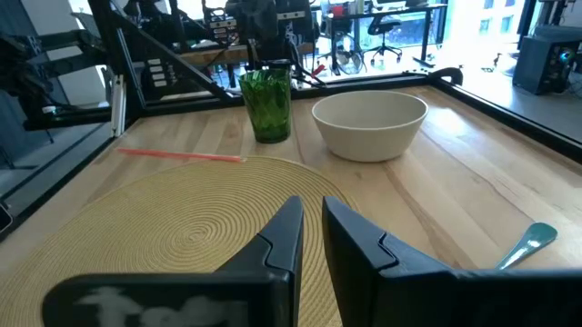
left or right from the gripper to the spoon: right
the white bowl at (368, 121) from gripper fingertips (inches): 17.0
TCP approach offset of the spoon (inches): 5.6
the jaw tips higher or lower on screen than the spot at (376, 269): higher
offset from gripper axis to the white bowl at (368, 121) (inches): 4.9 right / 2.3 down
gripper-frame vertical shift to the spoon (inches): 4.3 down
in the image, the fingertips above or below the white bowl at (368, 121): below
